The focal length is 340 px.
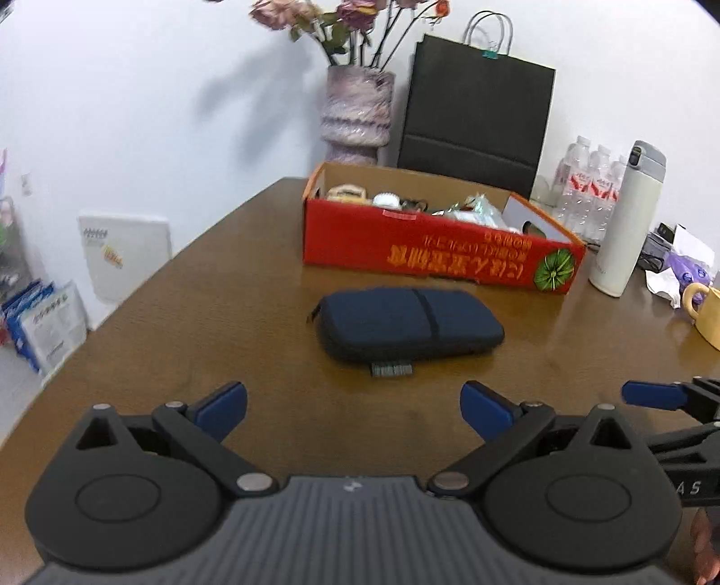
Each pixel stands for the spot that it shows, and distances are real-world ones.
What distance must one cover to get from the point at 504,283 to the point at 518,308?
1.61 inches

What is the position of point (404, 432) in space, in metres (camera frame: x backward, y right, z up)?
(-0.186, 0.029, -0.077)

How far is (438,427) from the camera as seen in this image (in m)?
0.191

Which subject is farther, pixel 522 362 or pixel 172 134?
pixel 172 134

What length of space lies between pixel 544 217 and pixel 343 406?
0.396 metres

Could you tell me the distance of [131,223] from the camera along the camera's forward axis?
807 mm

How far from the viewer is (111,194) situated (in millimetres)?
771

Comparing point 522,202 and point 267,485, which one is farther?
point 522,202

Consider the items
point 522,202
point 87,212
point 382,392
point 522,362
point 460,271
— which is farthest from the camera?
point 87,212

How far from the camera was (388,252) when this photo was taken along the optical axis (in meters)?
0.329

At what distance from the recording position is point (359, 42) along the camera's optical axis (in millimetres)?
438

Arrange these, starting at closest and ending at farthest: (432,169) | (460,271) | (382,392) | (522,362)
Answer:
(382,392)
(522,362)
(460,271)
(432,169)

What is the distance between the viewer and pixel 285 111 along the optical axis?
2.067ft

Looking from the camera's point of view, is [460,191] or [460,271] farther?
[460,191]

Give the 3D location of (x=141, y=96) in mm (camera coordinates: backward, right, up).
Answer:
(-617, -550, 528)

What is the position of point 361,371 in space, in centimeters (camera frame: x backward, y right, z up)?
(-22.6, 0.4, -4.7)

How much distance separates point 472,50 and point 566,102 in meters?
0.262

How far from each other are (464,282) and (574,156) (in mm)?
499

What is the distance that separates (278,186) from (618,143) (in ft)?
2.527

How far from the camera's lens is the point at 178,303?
26.2cm

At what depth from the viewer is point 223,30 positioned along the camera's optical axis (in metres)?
0.528

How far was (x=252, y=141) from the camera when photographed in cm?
67.1

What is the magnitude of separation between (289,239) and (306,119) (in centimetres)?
39.5
